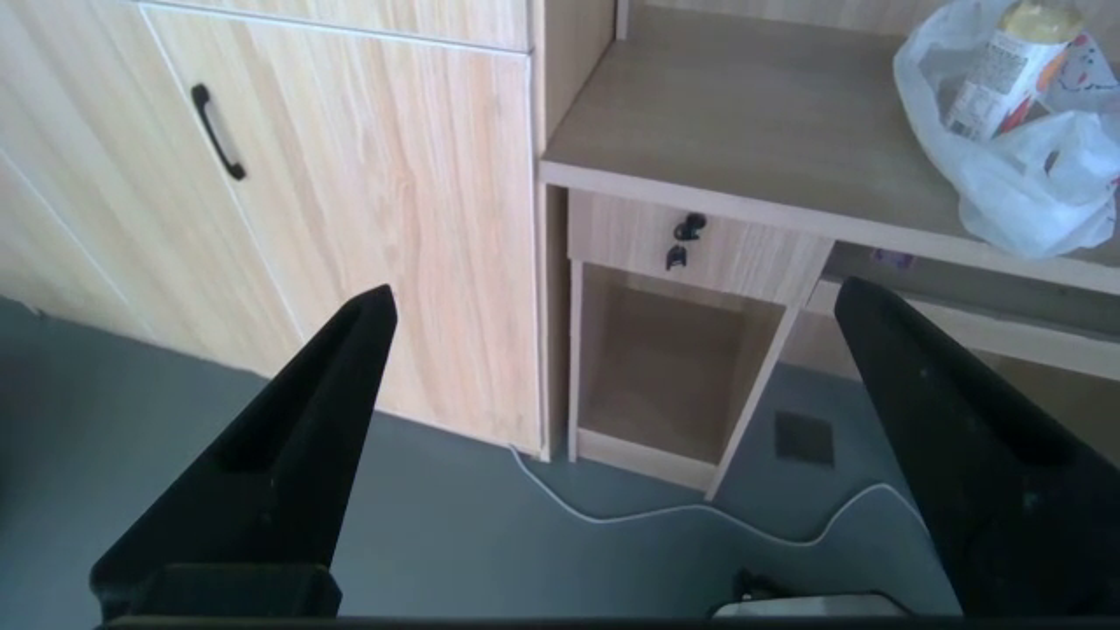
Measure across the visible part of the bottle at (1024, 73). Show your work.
True span ~ 6.3 cm
Edge pixels: (984, 50), (1046, 86)
Span in pixels = sqrt((1046 - 984)**2 + (86 - 50)**2) = 72 px
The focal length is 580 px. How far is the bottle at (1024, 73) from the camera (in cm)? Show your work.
Depth = focal length * true span / span in pixels = 580 * 6.3 / 72 = 50.8 cm
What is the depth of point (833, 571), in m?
0.894
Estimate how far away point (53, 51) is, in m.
0.623
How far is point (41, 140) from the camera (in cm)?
73.4
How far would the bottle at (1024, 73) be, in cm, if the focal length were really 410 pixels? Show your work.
Depth = focal length * true span / span in pixels = 410 * 6.3 / 72 = 35.9 cm
